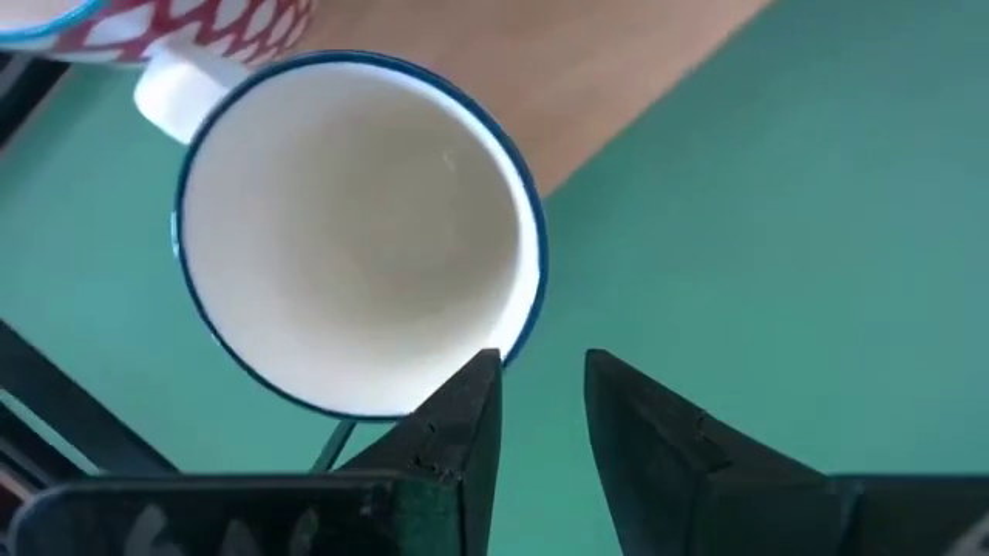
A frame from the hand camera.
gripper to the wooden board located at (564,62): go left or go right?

right

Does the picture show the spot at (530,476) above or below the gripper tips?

below

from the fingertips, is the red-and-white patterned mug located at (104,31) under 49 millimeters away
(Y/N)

N

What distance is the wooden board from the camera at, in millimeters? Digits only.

191

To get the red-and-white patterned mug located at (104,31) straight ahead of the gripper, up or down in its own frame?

up

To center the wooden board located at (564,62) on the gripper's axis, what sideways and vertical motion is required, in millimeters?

right: 15; up: 70

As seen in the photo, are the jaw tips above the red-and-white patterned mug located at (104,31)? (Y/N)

N

